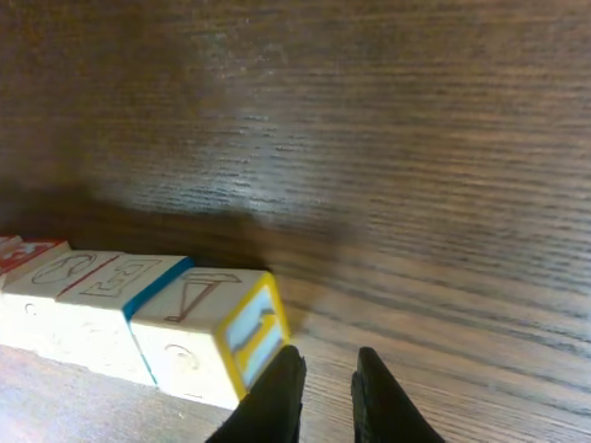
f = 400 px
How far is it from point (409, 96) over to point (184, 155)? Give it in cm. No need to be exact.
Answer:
approx. 7 cm
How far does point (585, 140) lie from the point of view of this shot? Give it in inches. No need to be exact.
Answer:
approx. 3 in
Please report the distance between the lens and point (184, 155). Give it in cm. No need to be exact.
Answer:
approx. 12 cm
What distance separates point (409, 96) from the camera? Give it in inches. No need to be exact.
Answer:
approx. 3 in
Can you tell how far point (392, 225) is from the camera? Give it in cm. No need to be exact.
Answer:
approx. 10 cm
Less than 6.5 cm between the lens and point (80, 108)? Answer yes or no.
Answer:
no
